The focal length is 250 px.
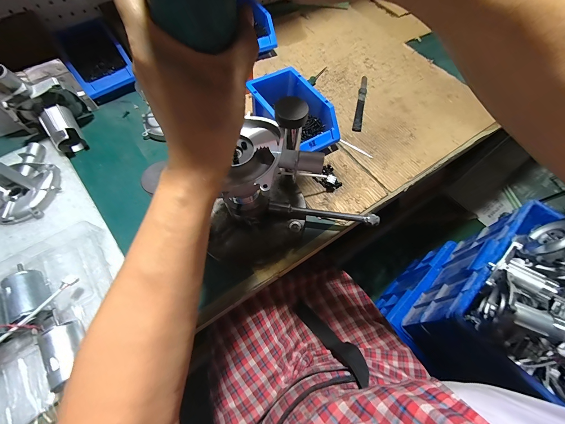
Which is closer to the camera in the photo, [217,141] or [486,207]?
[217,141]

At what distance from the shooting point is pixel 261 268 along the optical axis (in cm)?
39.2

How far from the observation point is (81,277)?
0.37 m

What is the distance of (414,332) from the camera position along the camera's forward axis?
0.69 metres

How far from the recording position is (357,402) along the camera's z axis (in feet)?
0.82

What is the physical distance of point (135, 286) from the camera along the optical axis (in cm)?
17.0

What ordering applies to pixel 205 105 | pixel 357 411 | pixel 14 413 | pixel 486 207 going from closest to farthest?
pixel 205 105
pixel 357 411
pixel 14 413
pixel 486 207

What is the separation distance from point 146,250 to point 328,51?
70.2 cm

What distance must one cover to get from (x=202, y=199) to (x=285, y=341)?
387 mm

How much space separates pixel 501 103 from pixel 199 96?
0.23 meters

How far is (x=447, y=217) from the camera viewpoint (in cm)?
124.2

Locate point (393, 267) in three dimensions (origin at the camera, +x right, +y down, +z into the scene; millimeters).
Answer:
(494, 246, 1093)

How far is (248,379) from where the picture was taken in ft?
1.32

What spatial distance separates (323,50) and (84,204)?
2.169 feet

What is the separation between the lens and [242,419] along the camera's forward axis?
382 millimetres

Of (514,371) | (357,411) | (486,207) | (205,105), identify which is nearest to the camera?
(205,105)

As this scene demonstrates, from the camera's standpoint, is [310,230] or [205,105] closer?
[205,105]

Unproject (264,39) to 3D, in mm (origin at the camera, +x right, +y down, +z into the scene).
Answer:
(-44, -421, 601)

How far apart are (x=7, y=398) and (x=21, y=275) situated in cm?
14.9

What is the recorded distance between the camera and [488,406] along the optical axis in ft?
0.72

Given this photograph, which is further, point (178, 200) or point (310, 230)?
point (310, 230)

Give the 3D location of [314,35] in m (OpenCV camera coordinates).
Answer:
(0.087, -0.490, 0.682)
